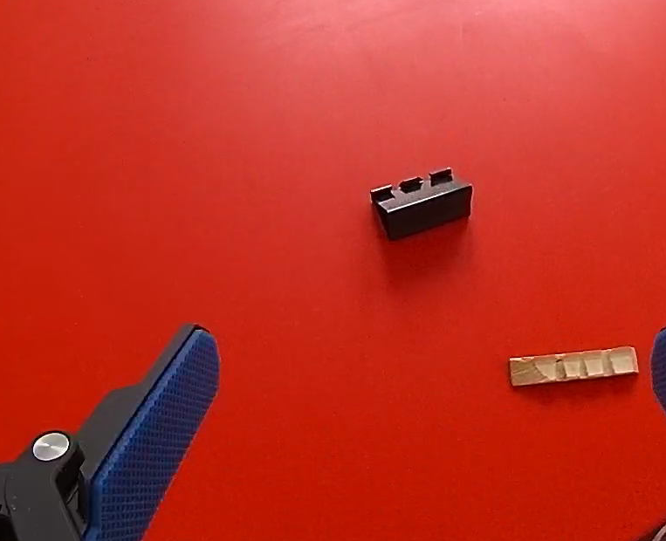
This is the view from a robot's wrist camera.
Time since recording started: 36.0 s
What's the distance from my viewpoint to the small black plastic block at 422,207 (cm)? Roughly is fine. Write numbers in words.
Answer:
Twenty-three centimetres
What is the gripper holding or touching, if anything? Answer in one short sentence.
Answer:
The gripper isn't holding or touching anything.
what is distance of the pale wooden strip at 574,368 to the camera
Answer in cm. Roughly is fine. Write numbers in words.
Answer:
Twenty-one centimetres
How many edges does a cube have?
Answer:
12 edges
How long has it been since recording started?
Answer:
36.0 seconds
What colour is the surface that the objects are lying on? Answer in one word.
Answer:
Red
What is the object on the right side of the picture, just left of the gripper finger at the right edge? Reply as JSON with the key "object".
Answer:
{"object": "notched wooden strip"}
